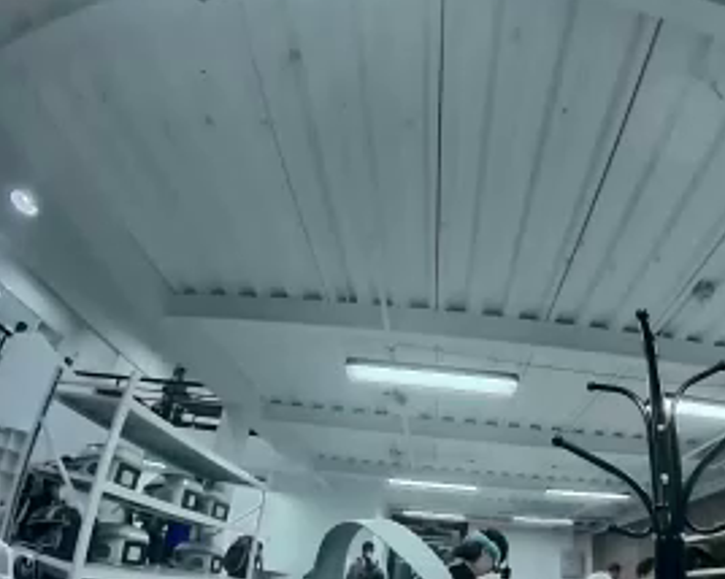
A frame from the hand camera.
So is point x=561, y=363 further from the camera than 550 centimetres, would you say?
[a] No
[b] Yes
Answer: a
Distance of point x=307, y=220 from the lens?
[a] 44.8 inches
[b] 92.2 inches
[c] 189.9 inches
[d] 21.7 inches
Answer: b
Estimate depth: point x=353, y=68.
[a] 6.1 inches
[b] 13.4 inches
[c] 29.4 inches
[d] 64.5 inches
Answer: d
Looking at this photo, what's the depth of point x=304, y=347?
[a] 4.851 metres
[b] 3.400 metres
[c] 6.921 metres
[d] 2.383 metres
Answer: b
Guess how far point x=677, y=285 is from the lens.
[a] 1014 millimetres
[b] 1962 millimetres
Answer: b
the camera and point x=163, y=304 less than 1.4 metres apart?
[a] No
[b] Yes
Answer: a
